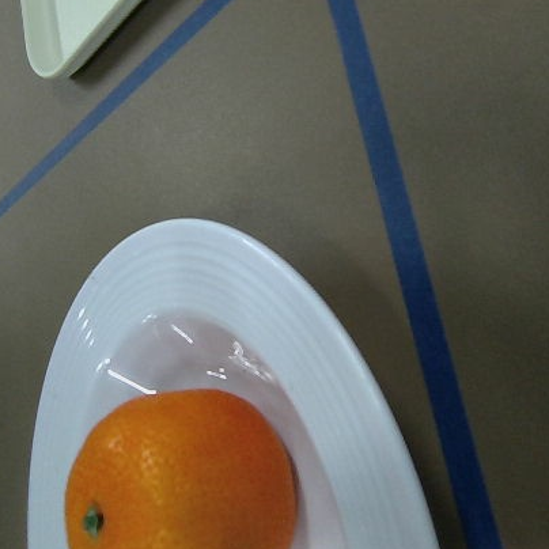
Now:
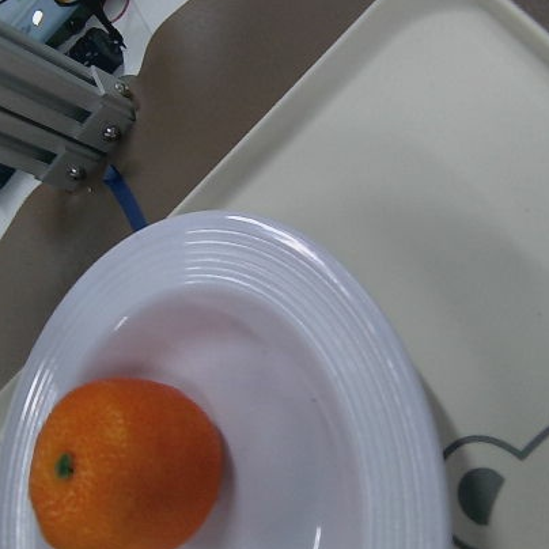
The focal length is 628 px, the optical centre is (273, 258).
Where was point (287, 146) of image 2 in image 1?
out of view
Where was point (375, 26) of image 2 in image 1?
out of view
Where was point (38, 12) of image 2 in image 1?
out of view
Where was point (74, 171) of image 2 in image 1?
out of view
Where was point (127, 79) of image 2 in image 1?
out of view
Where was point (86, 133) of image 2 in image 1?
out of view
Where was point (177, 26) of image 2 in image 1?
out of view
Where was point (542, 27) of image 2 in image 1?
out of view
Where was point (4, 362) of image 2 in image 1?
out of view
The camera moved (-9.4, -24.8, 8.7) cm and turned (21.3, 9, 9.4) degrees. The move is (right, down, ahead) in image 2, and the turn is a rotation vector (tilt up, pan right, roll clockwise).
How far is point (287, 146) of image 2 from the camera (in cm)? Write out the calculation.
Same point in image 1: out of view, so can't triangulate
Depth ≈ 28.0 cm
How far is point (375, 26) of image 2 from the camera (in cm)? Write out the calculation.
Same point in image 1: out of view, so can't triangulate
Depth ≈ 25.6 cm
